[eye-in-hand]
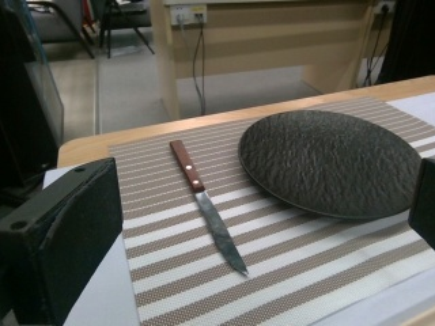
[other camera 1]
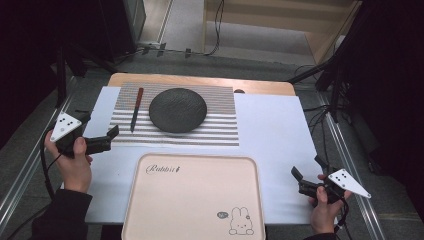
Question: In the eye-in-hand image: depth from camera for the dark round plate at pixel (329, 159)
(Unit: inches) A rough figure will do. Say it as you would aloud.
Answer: fourteen inches

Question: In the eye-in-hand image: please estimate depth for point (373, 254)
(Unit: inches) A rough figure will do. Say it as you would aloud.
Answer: ten inches

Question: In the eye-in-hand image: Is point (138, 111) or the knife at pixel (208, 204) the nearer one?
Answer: the knife at pixel (208, 204)

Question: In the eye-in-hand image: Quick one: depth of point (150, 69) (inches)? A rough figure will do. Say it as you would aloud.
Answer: one hundred one inches

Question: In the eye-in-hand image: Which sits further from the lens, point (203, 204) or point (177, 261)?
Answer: point (203, 204)

